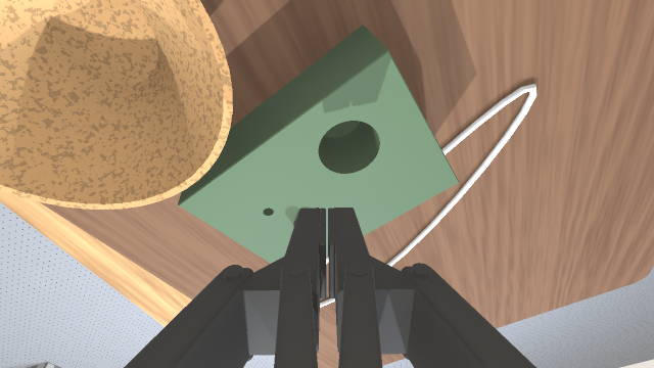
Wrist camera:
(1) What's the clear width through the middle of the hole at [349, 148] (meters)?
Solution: 0.028
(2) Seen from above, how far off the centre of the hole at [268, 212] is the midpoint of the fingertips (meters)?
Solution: 0.031
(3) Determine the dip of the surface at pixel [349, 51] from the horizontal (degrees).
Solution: 90
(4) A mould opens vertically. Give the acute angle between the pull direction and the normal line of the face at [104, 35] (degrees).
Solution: 0
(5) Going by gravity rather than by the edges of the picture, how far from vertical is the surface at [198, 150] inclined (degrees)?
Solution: 32
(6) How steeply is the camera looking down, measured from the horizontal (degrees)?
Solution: 49
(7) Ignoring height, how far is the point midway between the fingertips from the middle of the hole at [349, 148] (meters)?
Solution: 0.020
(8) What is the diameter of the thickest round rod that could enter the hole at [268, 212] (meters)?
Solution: 0.005
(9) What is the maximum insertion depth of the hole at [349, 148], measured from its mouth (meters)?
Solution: 0.032
